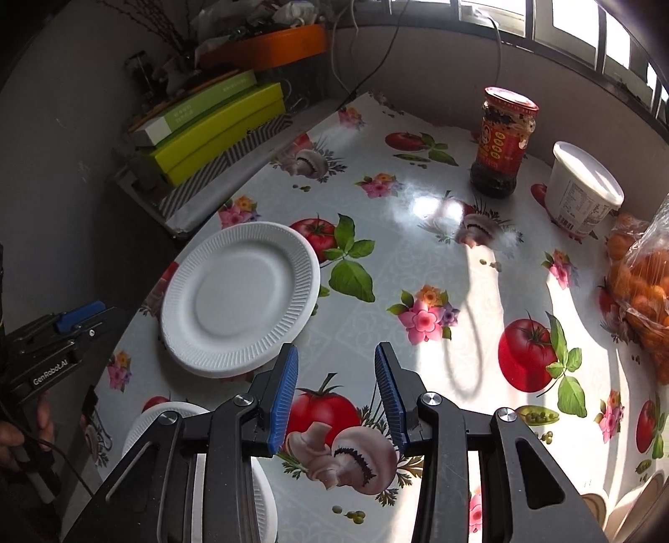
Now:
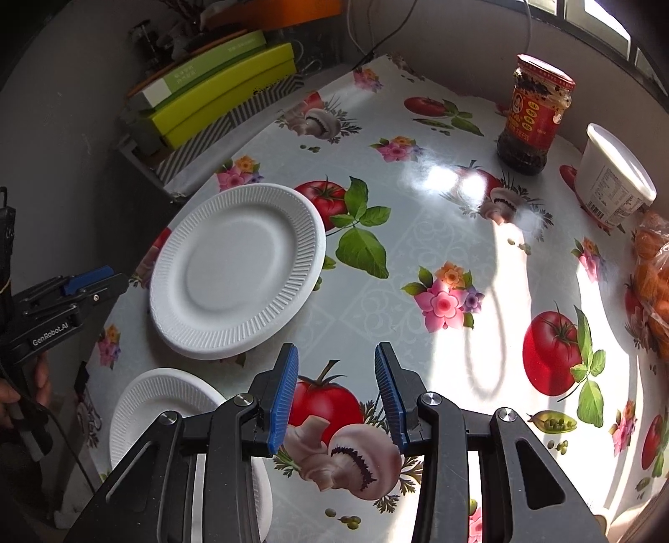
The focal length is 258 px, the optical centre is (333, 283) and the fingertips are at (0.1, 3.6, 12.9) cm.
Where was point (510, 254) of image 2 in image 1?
[482, 273]
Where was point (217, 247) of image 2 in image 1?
[223, 279]
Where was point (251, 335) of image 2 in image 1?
[258, 355]
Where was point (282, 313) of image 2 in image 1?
[285, 335]
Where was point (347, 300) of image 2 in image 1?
[341, 322]
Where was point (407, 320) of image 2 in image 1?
[393, 336]
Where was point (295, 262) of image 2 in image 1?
[295, 291]
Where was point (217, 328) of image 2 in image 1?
[226, 350]
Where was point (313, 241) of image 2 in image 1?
[309, 272]
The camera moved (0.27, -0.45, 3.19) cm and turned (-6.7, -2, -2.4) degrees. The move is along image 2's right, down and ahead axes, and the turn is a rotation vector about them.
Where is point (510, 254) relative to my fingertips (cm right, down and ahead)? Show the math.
Same point in image 1: (482, 273)
Lens distortion: too large to triangulate
Estimated depth ≈ 18.0 cm
Right of the camera ≈ 15.0 cm
Down from the camera ≈ -2.5 cm
Offset = (right, down, depth) - fingertips = (15.0, -2.5, 18.0) - (0.1, 3.6, 12.9) = (14.9, -6.1, 5.1) cm
Between the fingers? no
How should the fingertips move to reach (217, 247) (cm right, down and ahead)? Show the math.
Same point in image 1: (223, 279)
Lens distortion: too large to triangulate
Estimated depth ≈ 22.5 cm
Right of the camera ≈ -11.0 cm
Down from the camera ≈ -3.4 cm
Offset = (right, down, depth) - fingertips = (-11.0, -3.4, 22.5) - (0.1, 3.6, 12.9) = (-11.1, -7.0, 9.6) cm
Between the fingers? no
